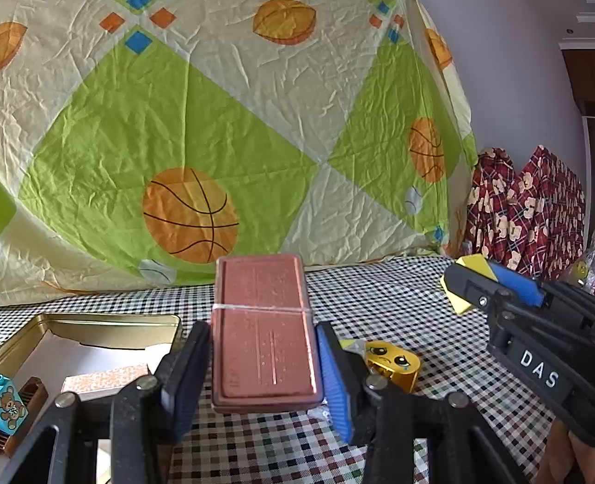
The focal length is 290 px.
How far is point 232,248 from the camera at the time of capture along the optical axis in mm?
465

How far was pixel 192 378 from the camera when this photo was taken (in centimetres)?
8.1

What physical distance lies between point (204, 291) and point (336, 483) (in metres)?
0.379

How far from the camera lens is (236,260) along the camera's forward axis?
0.133m

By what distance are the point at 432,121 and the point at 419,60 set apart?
16.8cm

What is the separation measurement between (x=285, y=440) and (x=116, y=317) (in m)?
0.217

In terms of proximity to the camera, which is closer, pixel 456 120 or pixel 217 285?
pixel 217 285

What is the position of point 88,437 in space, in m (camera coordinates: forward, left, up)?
(0.051, 0.060, -0.058)

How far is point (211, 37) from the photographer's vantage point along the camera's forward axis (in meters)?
0.374

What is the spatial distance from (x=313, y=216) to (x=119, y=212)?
336 mm

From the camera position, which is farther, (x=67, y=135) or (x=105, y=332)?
(x=67, y=135)

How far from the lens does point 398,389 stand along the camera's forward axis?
74 millimetres

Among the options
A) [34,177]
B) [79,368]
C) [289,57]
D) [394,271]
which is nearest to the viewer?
[79,368]

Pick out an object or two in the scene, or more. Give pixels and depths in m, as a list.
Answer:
- box (39, 334): 0.217 m
- pink tin (266, 334): 0.109 m

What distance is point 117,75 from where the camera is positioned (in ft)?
1.054

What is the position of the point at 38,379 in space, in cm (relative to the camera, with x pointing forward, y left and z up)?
(15.8, 24.2, -13.0)

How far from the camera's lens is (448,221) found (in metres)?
0.664

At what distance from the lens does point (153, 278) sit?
0.441 m
